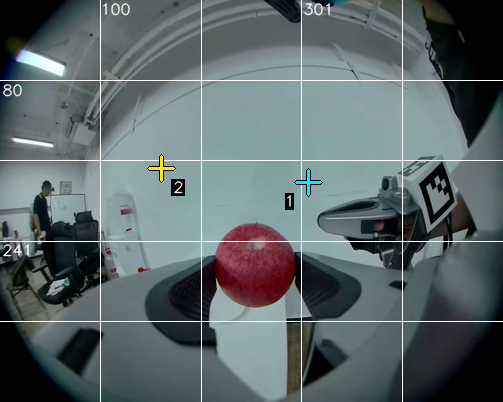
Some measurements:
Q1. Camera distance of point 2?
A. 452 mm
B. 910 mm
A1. B

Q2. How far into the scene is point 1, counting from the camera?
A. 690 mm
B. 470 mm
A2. A

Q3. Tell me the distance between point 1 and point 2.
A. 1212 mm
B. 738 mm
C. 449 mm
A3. A

